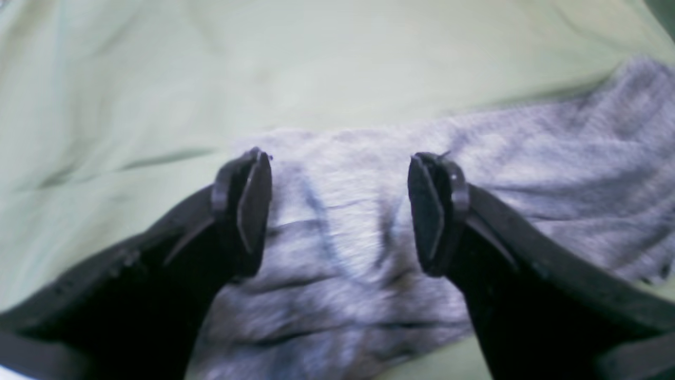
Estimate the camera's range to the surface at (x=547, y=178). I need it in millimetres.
219
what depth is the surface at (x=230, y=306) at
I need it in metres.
0.184
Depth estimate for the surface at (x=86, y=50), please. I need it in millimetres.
240
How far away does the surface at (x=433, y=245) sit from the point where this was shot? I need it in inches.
3.2
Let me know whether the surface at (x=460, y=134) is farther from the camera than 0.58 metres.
no
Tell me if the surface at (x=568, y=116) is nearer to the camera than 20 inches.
yes
